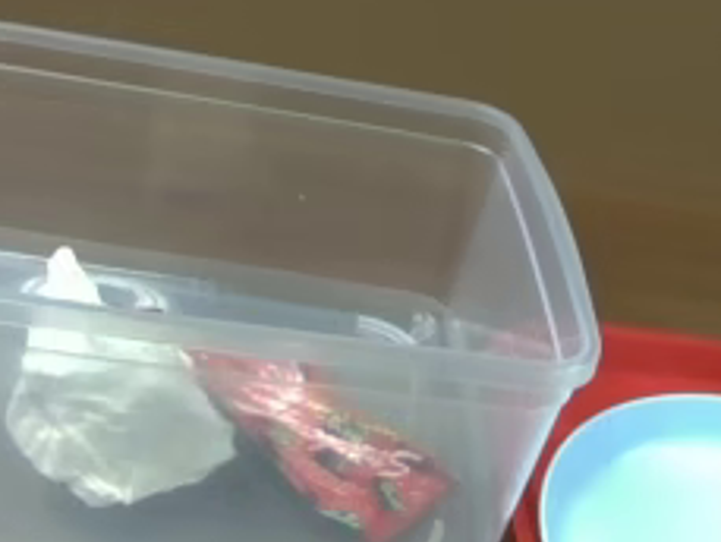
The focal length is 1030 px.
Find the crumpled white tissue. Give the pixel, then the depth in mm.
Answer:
(99, 414), 267 mm

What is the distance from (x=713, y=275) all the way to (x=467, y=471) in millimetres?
325

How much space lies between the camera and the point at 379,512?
0.936ft

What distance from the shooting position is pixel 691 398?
405 millimetres

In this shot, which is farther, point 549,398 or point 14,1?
point 14,1

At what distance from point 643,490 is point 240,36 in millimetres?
351

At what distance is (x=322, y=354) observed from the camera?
252mm

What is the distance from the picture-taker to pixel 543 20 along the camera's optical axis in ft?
1.935

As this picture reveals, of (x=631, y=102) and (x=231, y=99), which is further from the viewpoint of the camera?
(x=631, y=102)

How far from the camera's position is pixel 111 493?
283 millimetres

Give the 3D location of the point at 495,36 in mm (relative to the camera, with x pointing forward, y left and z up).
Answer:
(594, -80, 137)

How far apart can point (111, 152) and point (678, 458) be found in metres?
0.256

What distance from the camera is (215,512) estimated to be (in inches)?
11.32

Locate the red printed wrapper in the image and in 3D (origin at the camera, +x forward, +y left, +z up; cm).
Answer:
[325, 452], at (27.7, 0.9, -4.9)

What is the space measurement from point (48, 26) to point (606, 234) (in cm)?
33.7

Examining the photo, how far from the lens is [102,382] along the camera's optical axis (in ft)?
0.858

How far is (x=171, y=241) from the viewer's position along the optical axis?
1.444ft

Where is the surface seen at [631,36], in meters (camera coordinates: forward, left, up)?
(0.595, -0.160, 0.138)

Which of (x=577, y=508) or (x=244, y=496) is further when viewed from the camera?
(x=577, y=508)
